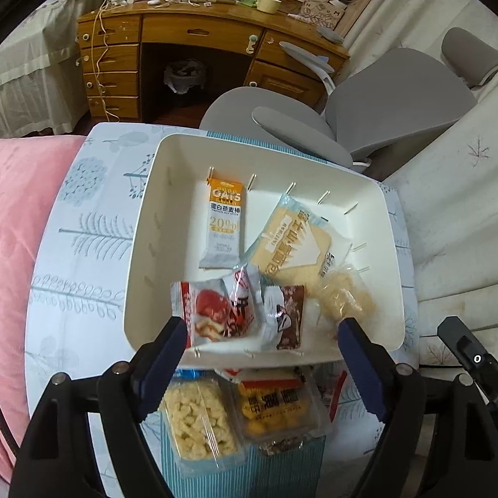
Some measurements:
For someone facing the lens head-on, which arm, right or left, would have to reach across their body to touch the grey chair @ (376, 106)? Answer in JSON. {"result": "right"}
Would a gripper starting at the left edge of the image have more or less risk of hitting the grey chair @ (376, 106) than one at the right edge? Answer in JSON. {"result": "less"}
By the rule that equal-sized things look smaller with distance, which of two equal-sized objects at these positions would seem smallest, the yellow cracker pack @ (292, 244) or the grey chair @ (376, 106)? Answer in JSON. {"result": "the grey chair"}
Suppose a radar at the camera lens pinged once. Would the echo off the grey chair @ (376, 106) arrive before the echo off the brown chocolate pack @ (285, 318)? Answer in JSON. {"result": "no"}
